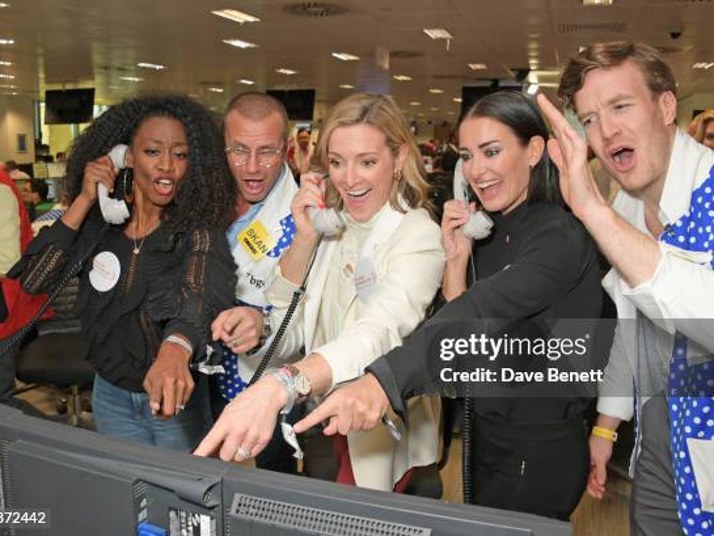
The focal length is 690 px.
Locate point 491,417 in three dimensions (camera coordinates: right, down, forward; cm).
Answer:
(33, 36, 166)

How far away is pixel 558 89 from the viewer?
160 centimetres

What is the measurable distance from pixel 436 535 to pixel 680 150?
1082 millimetres

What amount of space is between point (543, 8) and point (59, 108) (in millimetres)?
12560

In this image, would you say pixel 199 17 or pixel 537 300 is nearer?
pixel 537 300

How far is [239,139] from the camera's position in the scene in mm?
2136

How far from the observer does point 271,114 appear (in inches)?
85.1

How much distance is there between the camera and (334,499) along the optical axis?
0.72 meters

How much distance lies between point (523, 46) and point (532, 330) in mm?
11326

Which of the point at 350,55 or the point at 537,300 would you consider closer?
the point at 537,300

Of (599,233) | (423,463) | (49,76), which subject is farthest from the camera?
(49,76)

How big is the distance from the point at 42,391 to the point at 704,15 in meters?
8.57

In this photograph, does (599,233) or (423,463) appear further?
(423,463)

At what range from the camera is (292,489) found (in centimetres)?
74

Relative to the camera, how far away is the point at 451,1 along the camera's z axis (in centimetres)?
800

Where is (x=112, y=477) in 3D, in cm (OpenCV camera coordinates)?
(-29, 24, 80)

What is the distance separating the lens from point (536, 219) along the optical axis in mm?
1639

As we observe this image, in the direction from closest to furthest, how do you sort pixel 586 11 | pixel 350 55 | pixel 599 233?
pixel 599 233
pixel 586 11
pixel 350 55

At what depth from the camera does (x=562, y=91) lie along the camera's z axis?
1546 millimetres

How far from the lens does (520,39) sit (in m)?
11.1

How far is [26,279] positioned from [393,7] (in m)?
7.20

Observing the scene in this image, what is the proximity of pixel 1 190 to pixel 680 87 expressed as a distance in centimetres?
1916

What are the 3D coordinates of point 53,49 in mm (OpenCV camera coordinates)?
(-5283, -3803, 11886)
